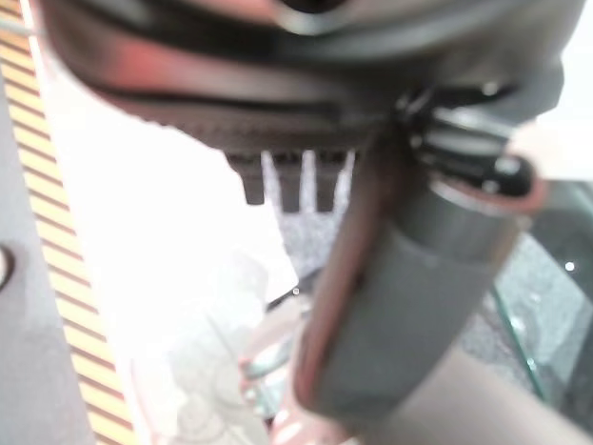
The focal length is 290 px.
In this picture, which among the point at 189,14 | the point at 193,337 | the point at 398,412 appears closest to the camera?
the point at 189,14

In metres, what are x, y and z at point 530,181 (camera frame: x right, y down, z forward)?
(0.043, -0.008, 0.051)

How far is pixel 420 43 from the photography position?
0.039 m

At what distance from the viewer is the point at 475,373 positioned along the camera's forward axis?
0.110m

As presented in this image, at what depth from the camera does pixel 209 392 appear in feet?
1.956

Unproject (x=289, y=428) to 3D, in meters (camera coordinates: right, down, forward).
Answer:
(-0.003, 0.107, 0.147)

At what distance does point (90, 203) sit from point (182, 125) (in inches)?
28.76

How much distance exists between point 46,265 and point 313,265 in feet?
1.856

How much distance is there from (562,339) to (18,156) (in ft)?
4.171

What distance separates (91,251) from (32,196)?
180mm

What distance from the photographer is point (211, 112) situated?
0.184 feet

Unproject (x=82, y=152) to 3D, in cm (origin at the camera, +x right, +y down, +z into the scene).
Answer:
(-47.6, -15.4, 67.7)

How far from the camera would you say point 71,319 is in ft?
2.022

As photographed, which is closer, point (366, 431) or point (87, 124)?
point (366, 431)

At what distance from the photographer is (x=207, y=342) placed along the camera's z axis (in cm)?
61.2

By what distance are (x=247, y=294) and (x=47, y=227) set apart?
1.485ft

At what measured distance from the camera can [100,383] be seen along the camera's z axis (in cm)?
59.7

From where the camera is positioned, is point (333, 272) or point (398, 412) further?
point (398, 412)

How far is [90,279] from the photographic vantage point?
0.634 metres

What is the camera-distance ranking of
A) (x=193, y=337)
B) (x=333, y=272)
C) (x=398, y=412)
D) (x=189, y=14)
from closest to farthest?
1. (x=189, y=14)
2. (x=333, y=272)
3. (x=398, y=412)
4. (x=193, y=337)

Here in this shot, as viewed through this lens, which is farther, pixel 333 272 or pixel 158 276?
pixel 158 276

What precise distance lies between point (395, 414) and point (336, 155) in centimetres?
9.6

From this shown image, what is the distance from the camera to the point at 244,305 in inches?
24.57
